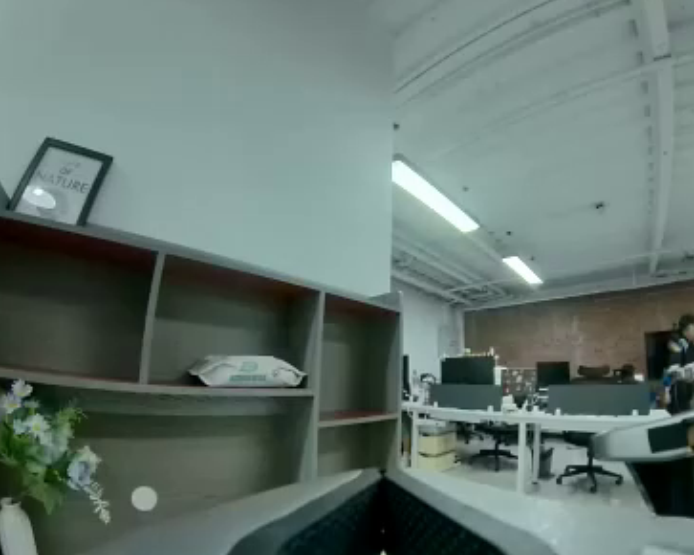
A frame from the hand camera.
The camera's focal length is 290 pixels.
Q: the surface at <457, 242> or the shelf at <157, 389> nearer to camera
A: the shelf at <157, 389>
